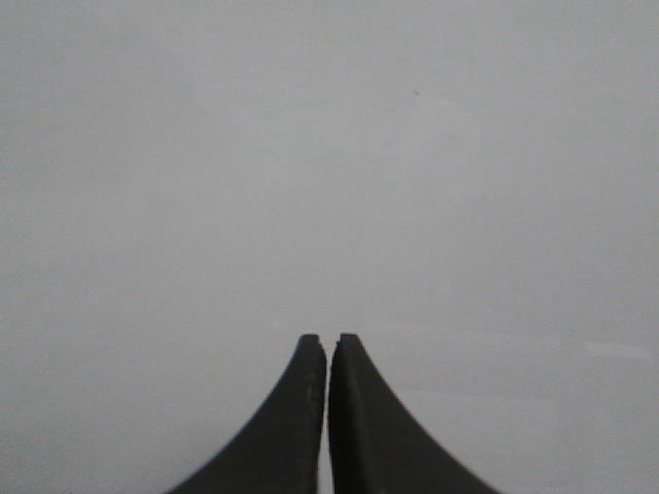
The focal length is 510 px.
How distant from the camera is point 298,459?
0.067 m

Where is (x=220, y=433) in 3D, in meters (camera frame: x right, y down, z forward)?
(-0.045, 0.086, 0.212)

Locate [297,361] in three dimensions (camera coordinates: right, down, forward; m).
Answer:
(-0.006, 0.026, 0.098)

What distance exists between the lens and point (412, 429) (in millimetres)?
77

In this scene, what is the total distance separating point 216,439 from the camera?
0.693 ft

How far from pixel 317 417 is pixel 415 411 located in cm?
16.1

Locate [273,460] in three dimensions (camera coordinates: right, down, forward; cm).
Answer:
(-0.7, 3.1, 6.7)

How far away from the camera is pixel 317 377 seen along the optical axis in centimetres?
9.2

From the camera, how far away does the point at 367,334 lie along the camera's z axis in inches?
8.74

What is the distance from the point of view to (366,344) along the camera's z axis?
223 mm

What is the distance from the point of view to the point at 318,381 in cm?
9.1

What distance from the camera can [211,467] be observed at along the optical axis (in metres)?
0.065

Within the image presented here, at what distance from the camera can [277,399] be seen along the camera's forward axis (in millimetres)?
84
